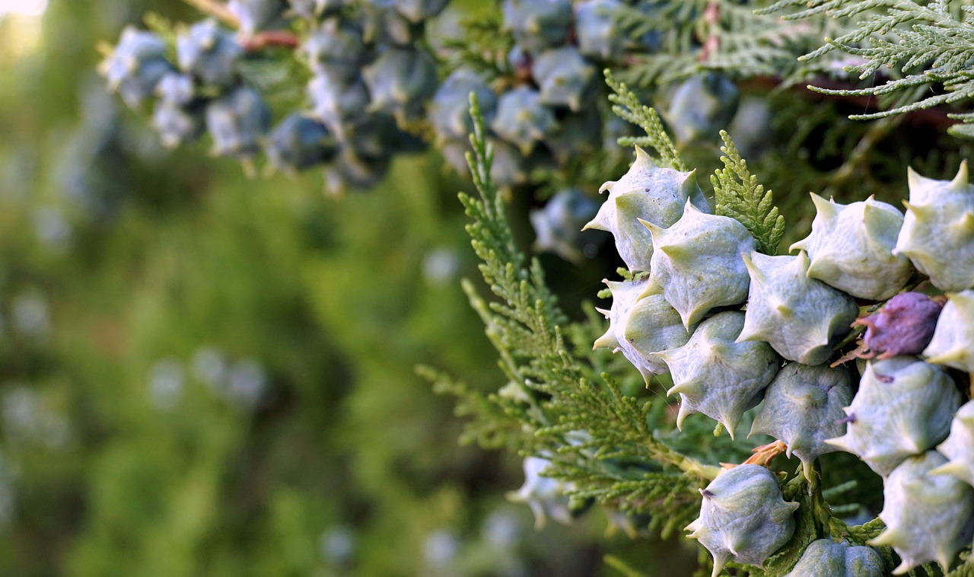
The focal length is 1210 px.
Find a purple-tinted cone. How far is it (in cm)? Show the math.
Location: (901, 325)
Edges: (866, 345), (940, 304)
Span in the image = sqrt((940 - 866)^2 + (345 - 304)^2) = 85 px
Actual span ≈ 1.1 cm
Distance from the camera = focal length * actual span / span in the image = 1210 * 1.1 / 85 = 15.7 cm
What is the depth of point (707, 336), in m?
0.17
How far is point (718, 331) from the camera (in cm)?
16.6
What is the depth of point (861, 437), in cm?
15.5
